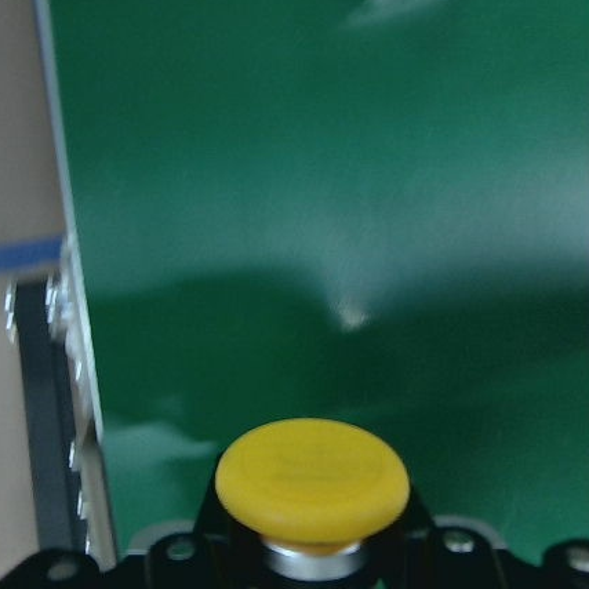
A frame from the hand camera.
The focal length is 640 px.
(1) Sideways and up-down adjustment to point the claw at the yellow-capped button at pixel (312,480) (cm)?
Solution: right 0.1 and up 1.2
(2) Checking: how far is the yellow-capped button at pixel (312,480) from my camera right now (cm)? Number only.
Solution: 13.9
